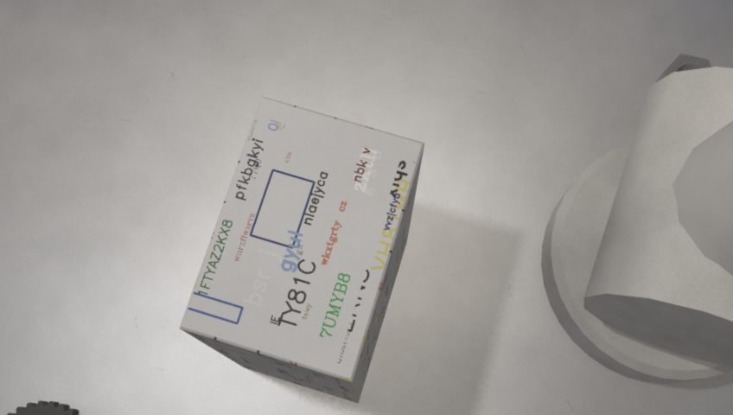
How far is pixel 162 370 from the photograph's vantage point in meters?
0.47

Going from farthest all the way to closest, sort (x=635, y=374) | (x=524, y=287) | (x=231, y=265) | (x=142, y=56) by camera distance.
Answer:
1. (x=142, y=56)
2. (x=524, y=287)
3. (x=635, y=374)
4. (x=231, y=265)

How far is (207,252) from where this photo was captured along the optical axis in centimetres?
31.7

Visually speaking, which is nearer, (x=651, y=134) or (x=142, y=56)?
(x=651, y=134)

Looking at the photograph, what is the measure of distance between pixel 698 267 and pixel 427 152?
187 mm

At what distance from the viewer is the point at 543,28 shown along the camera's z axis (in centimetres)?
51.7

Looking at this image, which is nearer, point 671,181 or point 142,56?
point 671,181

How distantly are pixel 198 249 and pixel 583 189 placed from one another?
199 mm

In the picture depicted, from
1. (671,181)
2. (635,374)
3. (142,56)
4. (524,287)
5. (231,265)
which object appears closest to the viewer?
(231,265)

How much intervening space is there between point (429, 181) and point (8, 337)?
0.23 meters

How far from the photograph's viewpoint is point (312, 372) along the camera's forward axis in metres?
0.32

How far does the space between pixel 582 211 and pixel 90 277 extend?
0.829ft

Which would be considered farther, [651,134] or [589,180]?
[589,180]

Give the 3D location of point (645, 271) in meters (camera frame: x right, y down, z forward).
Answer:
(0.106, 0.024, 0.354)

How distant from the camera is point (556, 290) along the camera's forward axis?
454 mm

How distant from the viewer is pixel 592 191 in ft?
1.50

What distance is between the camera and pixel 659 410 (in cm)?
46.6

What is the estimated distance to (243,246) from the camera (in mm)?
317

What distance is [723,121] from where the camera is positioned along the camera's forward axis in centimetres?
36.1

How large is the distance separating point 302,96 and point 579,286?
18.0cm

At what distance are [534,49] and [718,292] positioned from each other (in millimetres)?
214

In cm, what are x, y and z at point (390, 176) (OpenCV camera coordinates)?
(0.8, -1.1, 32.3)

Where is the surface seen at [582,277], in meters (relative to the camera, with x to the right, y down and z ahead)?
(0.103, 0.034, 0.447)
